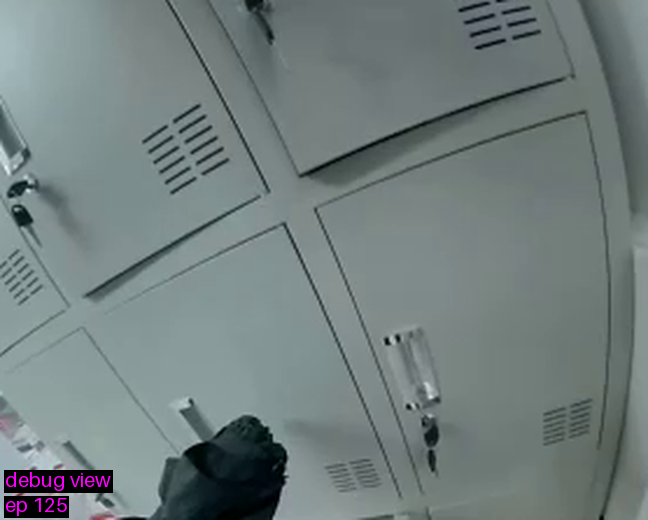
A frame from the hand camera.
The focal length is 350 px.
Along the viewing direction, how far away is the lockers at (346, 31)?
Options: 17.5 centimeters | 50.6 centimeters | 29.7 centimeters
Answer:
29.7 centimeters
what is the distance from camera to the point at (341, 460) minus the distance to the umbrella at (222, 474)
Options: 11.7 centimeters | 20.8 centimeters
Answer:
20.8 centimeters
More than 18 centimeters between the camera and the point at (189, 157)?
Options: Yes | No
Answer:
Yes
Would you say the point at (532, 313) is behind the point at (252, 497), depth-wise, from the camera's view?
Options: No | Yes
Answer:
Yes
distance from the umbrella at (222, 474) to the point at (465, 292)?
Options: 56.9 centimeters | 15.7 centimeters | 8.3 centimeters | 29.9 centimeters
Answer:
29.9 centimeters
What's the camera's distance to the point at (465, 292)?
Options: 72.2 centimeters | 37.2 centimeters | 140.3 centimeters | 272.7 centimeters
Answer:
37.2 centimeters
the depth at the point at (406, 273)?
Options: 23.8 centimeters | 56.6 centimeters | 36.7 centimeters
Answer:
36.7 centimeters
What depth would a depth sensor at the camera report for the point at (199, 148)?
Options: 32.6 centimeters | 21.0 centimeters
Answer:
32.6 centimeters
